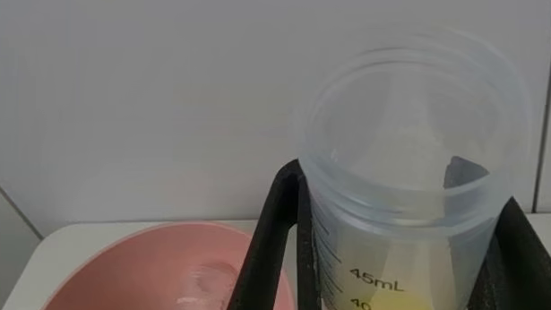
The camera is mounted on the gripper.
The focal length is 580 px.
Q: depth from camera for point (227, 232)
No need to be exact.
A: Point (227, 232) sits about 35 centimetres away.
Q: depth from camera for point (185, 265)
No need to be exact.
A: Point (185, 265) sits about 37 centimetres away.
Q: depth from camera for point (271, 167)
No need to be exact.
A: Point (271, 167) sits about 41 centimetres away.
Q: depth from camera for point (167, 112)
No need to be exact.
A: Point (167, 112) sits about 39 centimetres away.
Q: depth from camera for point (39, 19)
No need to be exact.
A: Point (39, 19) sits about 35 centimetres away.
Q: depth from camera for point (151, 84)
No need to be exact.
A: Point (151, 84) sits about 37 centimetres away.
